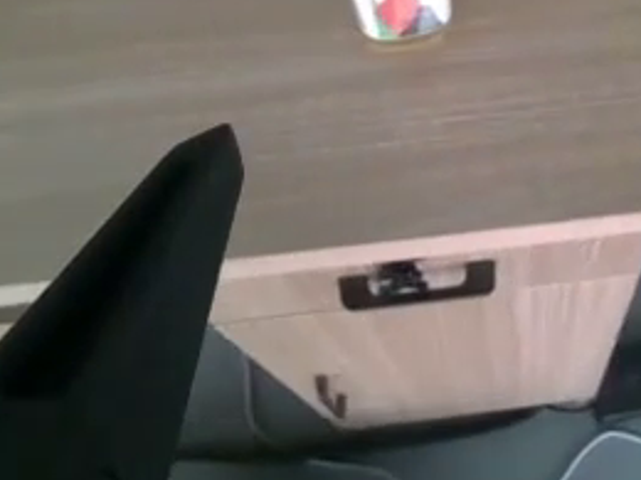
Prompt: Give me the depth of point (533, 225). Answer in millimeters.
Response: approx. 449 mm

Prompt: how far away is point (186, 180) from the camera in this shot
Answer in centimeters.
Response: approx. 11.0 cm

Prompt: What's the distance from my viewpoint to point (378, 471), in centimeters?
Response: approx. 114.4 cm

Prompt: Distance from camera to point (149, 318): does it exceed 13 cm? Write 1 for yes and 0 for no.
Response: 0

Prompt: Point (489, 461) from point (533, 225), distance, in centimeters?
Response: approx. 75.8 cm

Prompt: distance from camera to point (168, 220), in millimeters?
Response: approx. 104 mm

